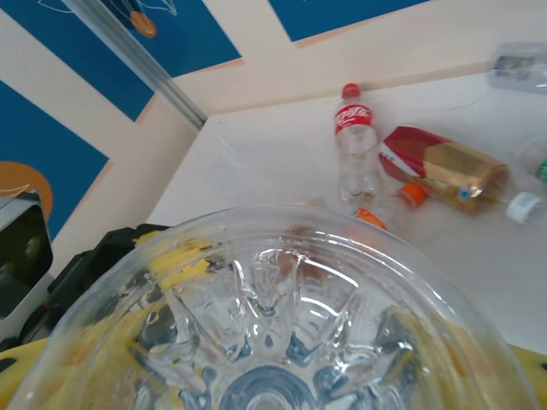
the bottle at pixel (360, 181)_width ... 6.1 centimetres.
farthest of the bottle at pixel (360, 181) and the lime-green label at pixel (542, 171) ... The bottle.
spatial distance the bottle at pixel (360, 181) to the lime-green label at pixel (542, 171) ... 19.0 centimetres.
